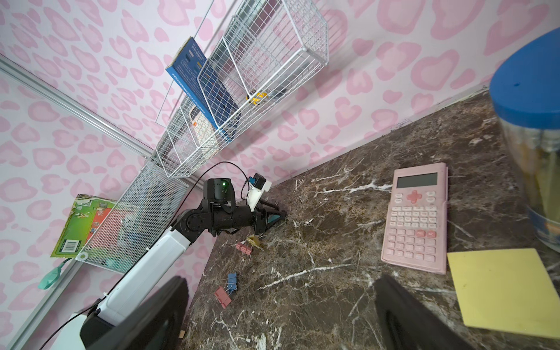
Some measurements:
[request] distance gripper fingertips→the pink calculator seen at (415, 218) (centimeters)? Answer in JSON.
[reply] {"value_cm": 29.8}
